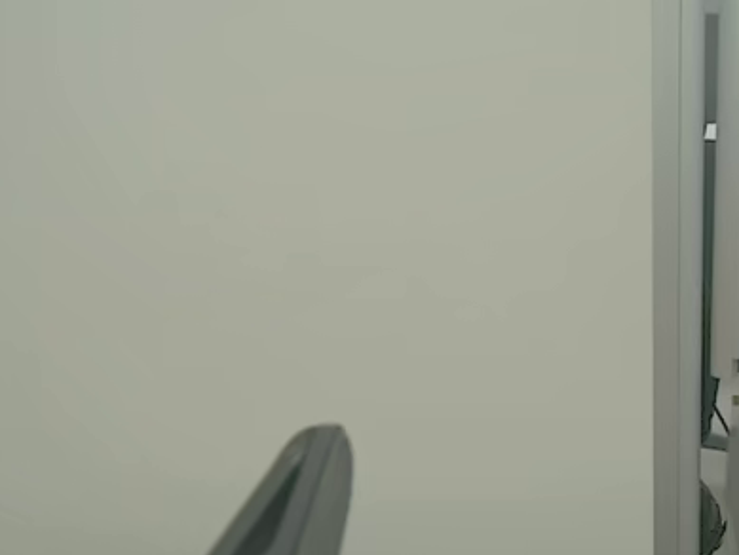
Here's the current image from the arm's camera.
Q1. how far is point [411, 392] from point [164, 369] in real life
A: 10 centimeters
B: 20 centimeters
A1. B: 20 centimeters

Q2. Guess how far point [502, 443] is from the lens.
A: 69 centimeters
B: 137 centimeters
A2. A: 69 centimeters

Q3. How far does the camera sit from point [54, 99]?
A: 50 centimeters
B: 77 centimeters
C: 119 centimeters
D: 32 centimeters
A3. B: 77 centimeters

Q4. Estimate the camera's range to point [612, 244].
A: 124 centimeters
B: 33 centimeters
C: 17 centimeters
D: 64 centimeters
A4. D: 64 centimeters

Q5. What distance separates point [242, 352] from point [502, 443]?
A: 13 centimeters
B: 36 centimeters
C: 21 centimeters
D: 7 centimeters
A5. C: 21 centimeters

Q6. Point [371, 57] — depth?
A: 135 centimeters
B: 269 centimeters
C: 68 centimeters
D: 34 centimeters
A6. C: 68 centimeters

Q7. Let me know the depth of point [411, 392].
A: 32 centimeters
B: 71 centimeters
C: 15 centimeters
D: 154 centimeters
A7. B: 71 centimeters

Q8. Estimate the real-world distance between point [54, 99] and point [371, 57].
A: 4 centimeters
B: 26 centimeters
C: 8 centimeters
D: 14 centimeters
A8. B: 26 centimeters

